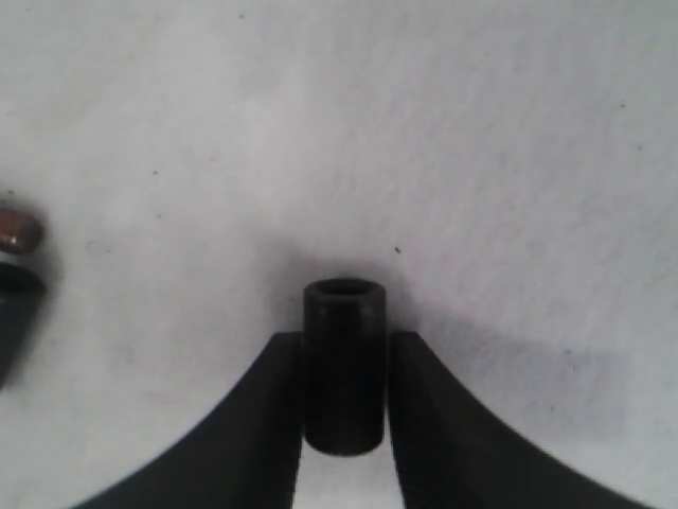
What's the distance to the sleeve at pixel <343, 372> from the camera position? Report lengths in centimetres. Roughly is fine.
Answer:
From where the picture was taken, the sleeve at pixel <343, 372> is about 10 centimetres away.
